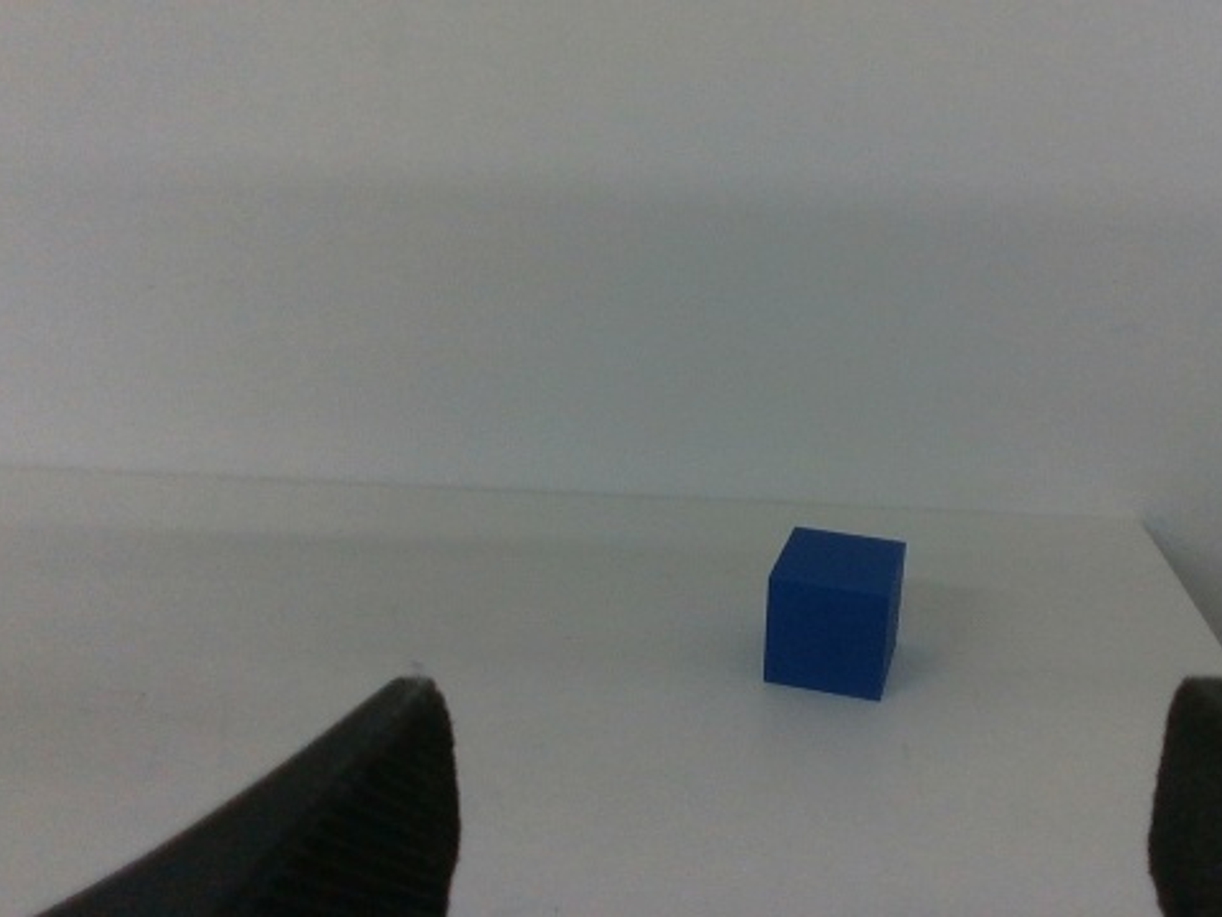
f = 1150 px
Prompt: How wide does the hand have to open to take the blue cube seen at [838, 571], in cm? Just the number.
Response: 5.0

